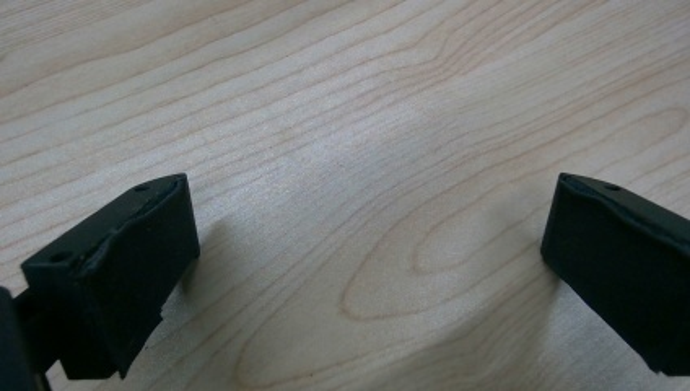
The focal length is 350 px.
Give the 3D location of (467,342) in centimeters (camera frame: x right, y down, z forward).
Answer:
(3.1, 3.7, 8.8)

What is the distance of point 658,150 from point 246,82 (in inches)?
5.28

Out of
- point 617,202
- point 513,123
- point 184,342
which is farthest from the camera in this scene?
point 513,123

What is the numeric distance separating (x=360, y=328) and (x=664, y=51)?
0.14 meters

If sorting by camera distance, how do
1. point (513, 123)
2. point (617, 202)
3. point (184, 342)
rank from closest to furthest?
point (617, 202), point (184, 342), point (513, 123)

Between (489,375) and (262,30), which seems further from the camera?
(262,30)

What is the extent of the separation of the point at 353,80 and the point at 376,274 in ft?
0.21

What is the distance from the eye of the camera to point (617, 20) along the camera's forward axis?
0.13 m

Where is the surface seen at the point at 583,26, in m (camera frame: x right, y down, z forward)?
(0.088, -0.063, 0.130)

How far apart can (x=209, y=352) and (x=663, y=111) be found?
0.16 meters

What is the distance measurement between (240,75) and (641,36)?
0.478 ft

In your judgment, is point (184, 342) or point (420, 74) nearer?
point (184, 342)

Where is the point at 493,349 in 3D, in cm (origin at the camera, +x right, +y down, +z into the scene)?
(3.7, 3.8, 8.8)

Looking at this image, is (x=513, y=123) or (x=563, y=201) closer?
(x=563, y=201)

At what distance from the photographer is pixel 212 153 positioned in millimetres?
108

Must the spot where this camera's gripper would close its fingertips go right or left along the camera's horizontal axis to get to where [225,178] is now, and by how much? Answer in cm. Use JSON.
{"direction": "left", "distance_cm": 4.5}

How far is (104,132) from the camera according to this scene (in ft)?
0.36

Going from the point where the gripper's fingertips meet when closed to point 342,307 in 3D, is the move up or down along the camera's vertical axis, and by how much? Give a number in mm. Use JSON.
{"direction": "down", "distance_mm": 27}

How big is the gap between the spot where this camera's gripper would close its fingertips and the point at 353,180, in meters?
0.01

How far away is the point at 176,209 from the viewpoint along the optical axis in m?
0.08

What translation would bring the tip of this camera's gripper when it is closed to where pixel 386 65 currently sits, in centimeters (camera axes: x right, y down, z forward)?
(0.4, -4.6, 0.9)

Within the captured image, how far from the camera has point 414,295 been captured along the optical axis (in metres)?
0.09

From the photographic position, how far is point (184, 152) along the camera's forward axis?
108 millimetres

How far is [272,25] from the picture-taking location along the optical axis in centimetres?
12.7

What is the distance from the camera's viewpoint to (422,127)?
0.11m

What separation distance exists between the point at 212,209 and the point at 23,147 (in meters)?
0.06

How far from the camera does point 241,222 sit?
100 mm
